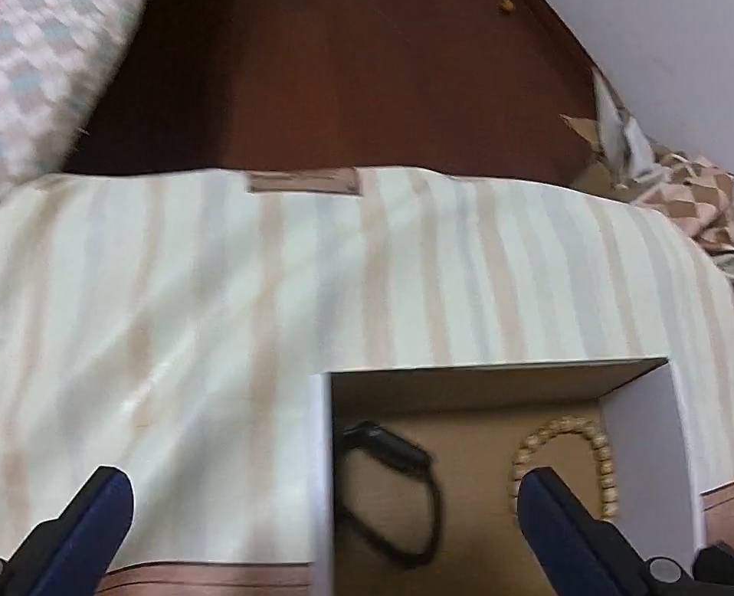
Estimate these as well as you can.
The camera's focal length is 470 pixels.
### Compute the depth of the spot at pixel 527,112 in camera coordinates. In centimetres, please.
108.4 centimetres

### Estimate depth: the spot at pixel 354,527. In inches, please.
8.2 inches

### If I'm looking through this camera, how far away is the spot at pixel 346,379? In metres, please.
0.183 metres

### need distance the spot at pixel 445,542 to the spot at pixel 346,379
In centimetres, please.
10.9 centimetres

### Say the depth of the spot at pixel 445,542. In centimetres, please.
21.5 centimetres

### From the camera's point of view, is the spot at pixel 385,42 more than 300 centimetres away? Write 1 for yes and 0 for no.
0

